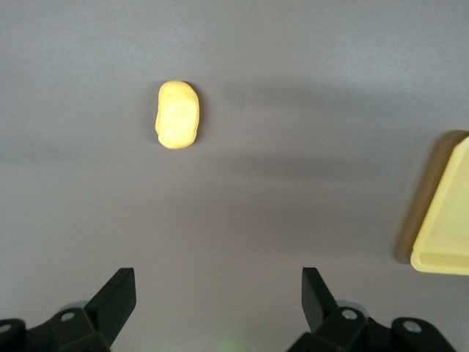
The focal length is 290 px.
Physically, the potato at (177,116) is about 89 mm in length.
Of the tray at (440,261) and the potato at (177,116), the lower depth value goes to the potato.
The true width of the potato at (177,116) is 55 mm.
